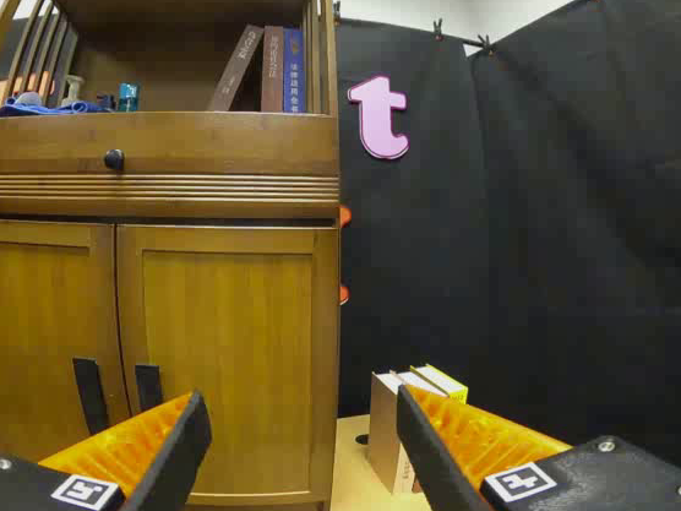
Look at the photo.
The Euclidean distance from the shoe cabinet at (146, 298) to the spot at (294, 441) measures 32.1 centimetres.
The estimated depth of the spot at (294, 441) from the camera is 53.1 centimetres.
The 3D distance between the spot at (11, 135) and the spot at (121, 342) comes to 38.8 centimetres.
